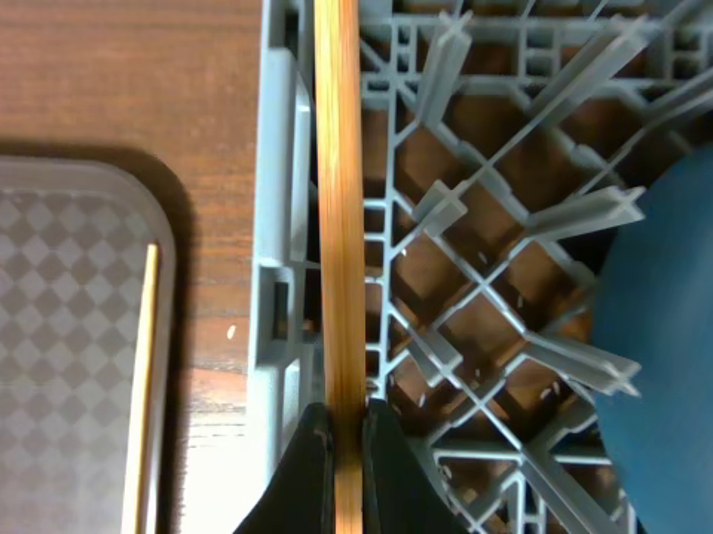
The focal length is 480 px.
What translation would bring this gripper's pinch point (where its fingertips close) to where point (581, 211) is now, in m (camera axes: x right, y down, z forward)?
(0.080, -0.054, 0.074)

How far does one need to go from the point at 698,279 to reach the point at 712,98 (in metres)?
0.083

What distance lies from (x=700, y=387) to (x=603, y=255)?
0.299 feet

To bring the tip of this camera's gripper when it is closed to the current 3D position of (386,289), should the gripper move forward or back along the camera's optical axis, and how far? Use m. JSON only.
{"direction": "forward", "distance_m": 0.128}

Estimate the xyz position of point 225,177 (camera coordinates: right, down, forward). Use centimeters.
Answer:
(-6.7, -4.6, 24.4)

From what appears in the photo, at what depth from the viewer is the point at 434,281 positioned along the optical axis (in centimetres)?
23.4

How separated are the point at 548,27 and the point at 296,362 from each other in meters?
0.190

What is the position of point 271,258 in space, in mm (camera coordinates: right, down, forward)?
(-25, -2, 141)

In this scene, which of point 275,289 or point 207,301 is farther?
point 207,301

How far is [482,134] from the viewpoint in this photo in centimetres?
23.6

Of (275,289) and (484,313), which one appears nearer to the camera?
(275,289)

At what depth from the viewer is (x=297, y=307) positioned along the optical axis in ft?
0.526

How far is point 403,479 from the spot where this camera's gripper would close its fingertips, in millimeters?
32

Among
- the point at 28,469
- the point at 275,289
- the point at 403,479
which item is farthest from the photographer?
the point at 28,469

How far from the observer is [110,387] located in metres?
0.240

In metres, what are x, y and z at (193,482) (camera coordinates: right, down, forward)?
(-0.082, 0.109, 0.241)

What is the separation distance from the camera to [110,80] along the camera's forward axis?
246 millimetres

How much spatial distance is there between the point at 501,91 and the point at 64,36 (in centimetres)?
22.5

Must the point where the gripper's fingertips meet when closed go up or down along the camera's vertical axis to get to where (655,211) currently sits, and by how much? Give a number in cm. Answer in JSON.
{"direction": "up", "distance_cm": 5.4}

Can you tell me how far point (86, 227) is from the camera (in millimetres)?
242

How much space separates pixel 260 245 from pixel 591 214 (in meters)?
0.110

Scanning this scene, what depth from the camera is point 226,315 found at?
0.242m

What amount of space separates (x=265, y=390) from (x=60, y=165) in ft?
0.598

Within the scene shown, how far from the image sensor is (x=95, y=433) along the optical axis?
0.787 feet

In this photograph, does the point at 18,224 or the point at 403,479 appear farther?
the point at 18,224

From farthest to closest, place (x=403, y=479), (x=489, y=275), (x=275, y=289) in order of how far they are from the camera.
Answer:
(x=489, y=275), (x=275, y=289), (x=403, y=479)

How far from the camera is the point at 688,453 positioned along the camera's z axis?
14.7 centimetres
